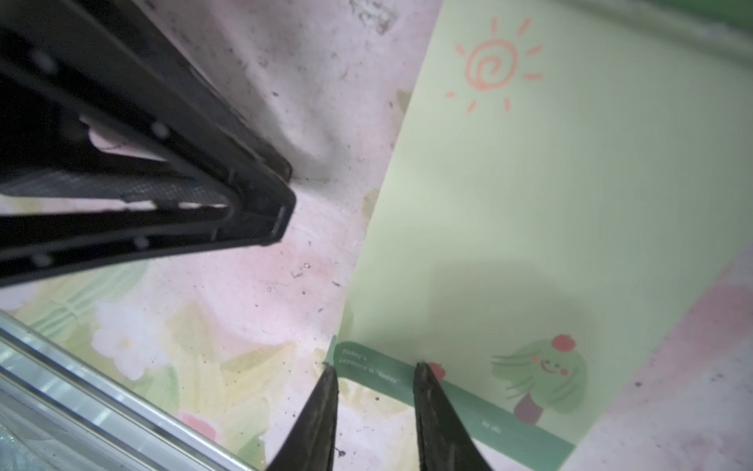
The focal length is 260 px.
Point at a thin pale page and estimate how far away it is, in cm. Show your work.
Location: (623, 200)
Endpoints: (489, 445), (630, 26)
Apparent span = sqrt((630 - 489)^2 + (445 - 26)^2) = 442 px
Real span ≈ 12.3 cm
Distance = focal length * real span / apparent span = 260 * 12.3 / 442 = 7.2 cm
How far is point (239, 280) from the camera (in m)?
0.112
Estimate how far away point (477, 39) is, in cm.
6.8
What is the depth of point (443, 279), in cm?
8.2
